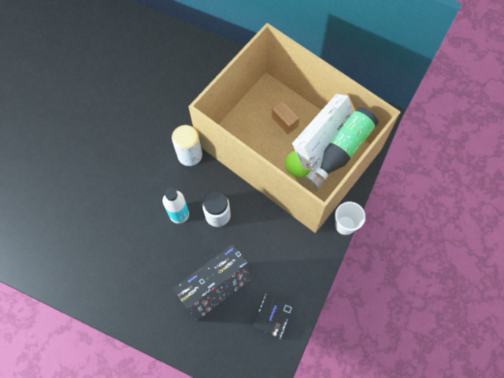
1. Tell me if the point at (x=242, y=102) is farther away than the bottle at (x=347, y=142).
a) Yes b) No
a
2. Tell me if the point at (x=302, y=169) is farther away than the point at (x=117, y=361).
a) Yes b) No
b
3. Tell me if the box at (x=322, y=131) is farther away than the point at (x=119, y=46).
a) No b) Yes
a
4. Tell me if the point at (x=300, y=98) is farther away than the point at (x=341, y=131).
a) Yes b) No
a
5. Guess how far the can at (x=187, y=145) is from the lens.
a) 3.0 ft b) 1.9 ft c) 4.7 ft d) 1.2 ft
c
